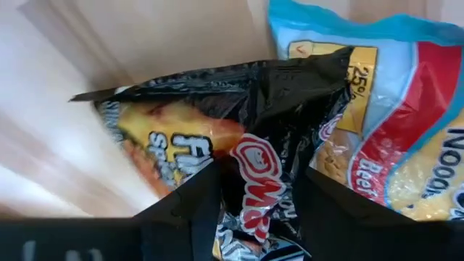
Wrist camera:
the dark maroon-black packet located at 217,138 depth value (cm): 9
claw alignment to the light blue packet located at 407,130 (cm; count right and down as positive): +6, -2
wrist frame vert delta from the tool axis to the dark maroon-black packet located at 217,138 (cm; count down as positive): -2
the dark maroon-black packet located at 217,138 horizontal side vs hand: left
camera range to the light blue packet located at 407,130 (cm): 9
